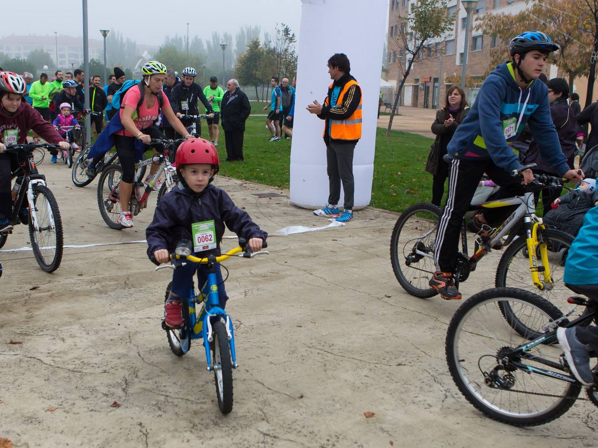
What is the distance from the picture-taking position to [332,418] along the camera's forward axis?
354cm

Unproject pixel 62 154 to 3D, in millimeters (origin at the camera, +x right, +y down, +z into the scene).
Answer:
(-5224, -1547, 15219)

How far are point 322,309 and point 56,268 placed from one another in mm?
2468

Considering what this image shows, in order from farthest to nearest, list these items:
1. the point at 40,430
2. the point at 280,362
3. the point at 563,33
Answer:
the point at 563,33, the point at 280,362, the point at 40,430

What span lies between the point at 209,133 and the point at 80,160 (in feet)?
28.1

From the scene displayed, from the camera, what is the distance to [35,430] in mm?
3264

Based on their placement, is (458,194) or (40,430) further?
(458,194)

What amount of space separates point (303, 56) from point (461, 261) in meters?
5.04

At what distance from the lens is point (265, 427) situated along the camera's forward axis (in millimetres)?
3414

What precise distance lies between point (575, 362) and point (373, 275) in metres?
3.22

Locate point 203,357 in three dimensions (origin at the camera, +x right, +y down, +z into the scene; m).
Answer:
(-0.60, 0.83, 4.36)

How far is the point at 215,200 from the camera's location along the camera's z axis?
3853mm

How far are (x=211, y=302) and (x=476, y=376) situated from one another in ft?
4.67

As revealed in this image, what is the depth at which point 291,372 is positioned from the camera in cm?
409

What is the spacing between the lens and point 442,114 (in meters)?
8.93

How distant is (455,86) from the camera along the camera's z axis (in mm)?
9183

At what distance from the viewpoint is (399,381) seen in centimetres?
403

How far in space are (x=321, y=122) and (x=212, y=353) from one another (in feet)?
21.0

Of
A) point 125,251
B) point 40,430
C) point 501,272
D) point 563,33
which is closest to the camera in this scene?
point 40,430

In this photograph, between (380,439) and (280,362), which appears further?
(280,362)

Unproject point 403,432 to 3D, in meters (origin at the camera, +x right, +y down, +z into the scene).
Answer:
(0.50, 1.01, 3.43)

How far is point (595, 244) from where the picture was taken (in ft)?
10.4
